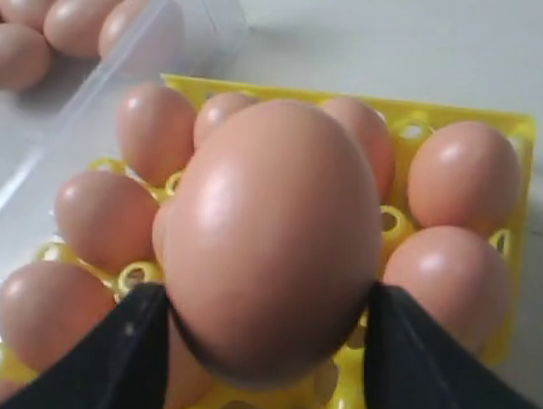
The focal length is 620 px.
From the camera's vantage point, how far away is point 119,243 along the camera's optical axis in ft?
0.887

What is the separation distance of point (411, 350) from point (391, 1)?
0.339 m

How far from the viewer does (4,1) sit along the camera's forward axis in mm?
411

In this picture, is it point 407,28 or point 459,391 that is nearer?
point 459,391

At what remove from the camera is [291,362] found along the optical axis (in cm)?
8.9

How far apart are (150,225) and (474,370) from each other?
0.207 meters

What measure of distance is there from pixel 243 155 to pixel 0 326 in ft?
0.586

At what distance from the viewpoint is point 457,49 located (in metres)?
0.358

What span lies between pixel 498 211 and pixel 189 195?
0.157 m

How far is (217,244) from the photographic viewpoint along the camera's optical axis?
4.18 inches

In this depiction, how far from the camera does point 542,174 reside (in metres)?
0.300

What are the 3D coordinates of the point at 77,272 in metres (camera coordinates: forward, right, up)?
(0.259, -0.080, -0.027)

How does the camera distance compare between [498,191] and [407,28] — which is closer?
[498,191]

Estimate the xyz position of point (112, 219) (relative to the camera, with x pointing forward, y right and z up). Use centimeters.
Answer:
(26.8, -6.8, -0.6)

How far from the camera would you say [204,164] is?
11.5cm

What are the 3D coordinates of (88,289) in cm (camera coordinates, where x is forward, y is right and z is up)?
(25.8, -7.4, -3.4)

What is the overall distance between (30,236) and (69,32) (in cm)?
14.9

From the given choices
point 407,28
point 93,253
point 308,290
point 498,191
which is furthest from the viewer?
point 407,28

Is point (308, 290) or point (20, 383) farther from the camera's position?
point (20, 383)

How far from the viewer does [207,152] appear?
4.61 inches

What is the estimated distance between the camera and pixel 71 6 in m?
0.384

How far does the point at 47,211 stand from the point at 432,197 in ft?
0.600

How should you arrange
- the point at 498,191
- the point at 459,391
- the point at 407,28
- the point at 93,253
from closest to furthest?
the point at 459,391 → the point at 498,191 → the point at 93,253 → the point at 407,28
